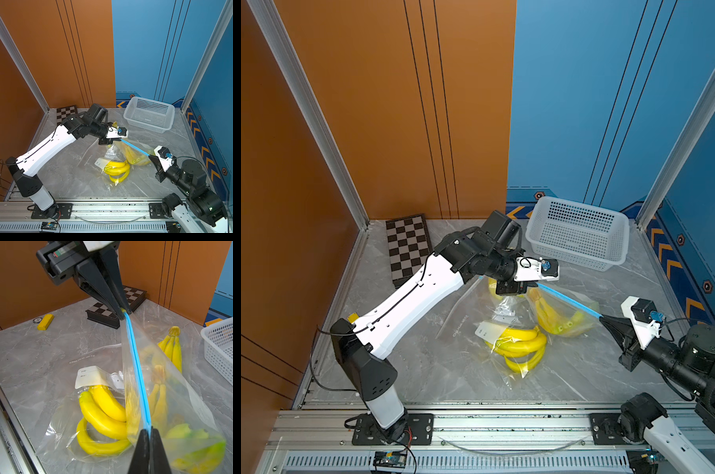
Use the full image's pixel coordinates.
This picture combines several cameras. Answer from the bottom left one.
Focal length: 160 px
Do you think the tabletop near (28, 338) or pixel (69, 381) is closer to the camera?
Pixel (69, 381).
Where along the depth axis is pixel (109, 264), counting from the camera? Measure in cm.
18.9 cm.
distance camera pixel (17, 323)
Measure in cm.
80.1 cm.
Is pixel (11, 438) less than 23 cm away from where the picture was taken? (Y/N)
N.
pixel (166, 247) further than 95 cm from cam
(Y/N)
N.
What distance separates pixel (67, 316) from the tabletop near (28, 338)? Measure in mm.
177 mm.
